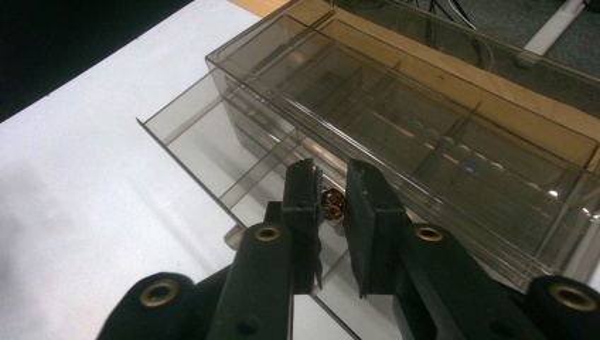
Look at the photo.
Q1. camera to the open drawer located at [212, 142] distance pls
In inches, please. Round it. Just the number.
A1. 12

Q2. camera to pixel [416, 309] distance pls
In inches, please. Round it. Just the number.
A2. 3

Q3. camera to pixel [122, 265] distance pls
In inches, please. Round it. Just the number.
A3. 10

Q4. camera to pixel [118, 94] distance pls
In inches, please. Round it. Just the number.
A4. 14

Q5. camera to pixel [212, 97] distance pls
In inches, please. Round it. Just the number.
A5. 9

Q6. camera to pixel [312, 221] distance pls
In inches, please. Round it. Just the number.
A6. 3

